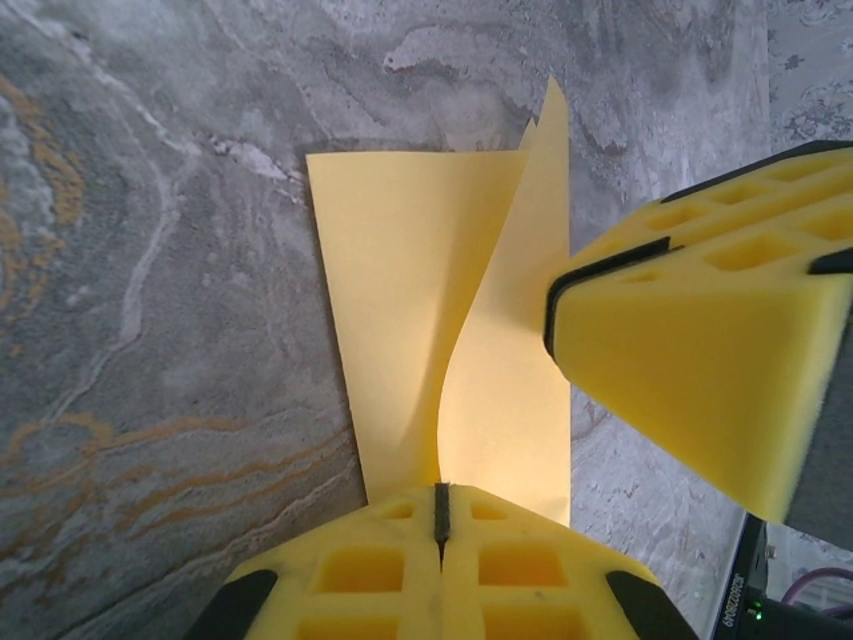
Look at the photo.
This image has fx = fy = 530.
Where's the paper plane at column 400, row 294 relative to you, gripper frame, all three ways, in inches? Leave out the unit. Use signs: + is right and down and forward. [-0.3, -1.4, 0.7]
